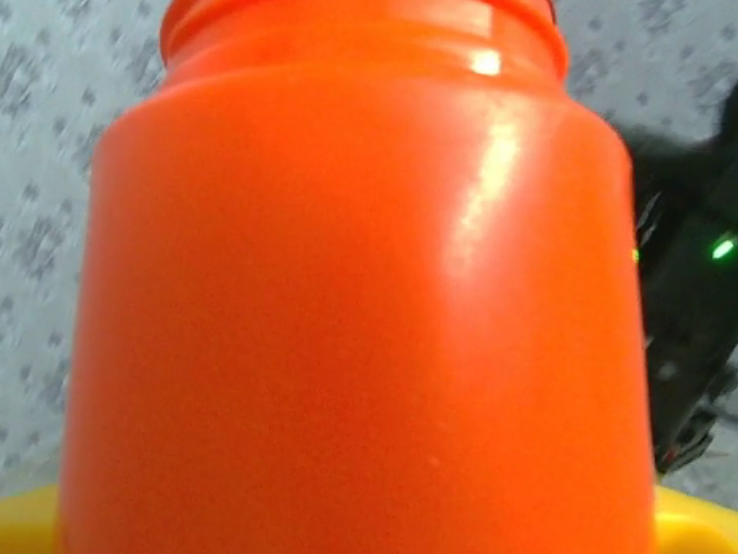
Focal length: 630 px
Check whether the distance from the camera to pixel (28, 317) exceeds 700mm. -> Nope.
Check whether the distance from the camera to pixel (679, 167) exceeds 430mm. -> Nope.
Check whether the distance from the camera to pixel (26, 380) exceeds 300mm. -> Yep.
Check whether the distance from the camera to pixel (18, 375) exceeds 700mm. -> Nope.
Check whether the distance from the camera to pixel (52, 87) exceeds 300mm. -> Yep.
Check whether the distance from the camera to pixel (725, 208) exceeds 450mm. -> Nope.
